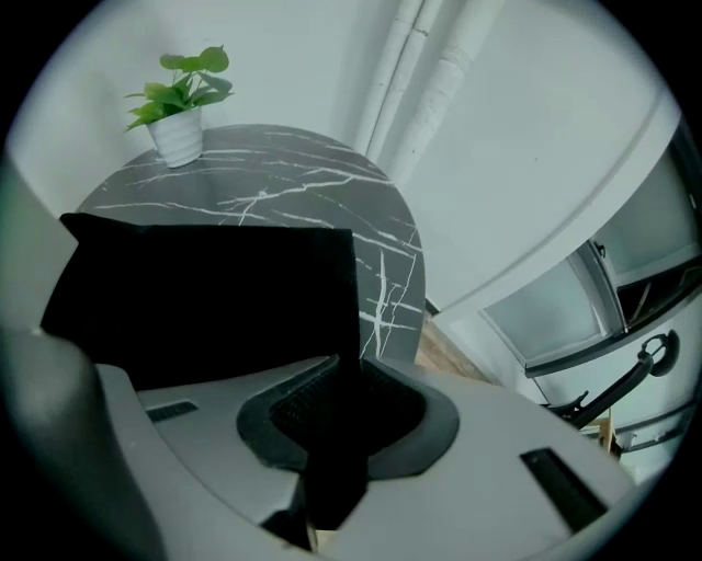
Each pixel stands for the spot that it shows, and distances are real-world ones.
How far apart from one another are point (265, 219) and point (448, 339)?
1290mm

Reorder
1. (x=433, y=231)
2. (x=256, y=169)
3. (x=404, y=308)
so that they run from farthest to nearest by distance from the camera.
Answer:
(x=433, y=231) > (x=256, y=169) > (x=404, y=308)

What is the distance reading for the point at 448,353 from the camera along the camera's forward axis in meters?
0.995

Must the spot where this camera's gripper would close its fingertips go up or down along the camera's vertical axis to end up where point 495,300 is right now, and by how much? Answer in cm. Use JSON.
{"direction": "down", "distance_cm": 5.4}

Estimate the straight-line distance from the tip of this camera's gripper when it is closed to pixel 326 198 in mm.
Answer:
194

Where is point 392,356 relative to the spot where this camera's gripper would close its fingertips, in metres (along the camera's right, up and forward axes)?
(0.044, -0.015, 0.027)

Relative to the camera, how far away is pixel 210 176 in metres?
0.188

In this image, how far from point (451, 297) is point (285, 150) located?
96.3 centimetres

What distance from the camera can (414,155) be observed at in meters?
0.410

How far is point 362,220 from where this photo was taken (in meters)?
0.204

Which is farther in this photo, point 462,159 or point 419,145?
point 462,159

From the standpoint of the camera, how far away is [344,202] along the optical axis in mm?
217

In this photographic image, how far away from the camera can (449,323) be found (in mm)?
960

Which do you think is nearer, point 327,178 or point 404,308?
point 404,308

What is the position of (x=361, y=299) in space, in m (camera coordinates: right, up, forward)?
(0.010, -0.019, 0.148)

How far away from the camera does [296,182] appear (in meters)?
0.217

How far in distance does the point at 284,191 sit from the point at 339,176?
0.101 m

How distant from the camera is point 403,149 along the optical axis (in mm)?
415

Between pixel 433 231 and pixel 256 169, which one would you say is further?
pixel 433 231

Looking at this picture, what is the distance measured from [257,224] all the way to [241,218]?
0.85 inches

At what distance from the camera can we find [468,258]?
642mm

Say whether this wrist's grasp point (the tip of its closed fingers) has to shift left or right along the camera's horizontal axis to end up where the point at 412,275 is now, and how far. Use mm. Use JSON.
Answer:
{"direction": "right", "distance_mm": 77}

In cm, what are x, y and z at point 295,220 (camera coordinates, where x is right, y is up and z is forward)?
(-6.2, 6.6, 17.7)

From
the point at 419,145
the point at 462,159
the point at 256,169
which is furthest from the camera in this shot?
the point at 462,159

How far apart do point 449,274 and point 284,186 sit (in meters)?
0.822

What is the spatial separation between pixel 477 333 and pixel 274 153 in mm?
1464

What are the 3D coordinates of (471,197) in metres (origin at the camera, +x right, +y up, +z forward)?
(0.452, 0.302, 0.502)
